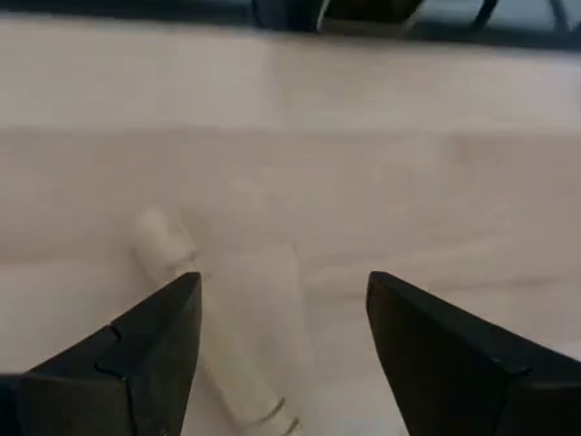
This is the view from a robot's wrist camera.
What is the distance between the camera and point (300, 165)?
Approx. 0.175 m.
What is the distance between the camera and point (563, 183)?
Approx. 0.226 m.
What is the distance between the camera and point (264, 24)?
Approx. 0.189 m.
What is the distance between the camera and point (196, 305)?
Approx. 0.095 m.
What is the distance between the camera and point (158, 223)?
Approx. 0.147 m.
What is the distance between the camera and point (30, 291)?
Approx. 0.125 m.
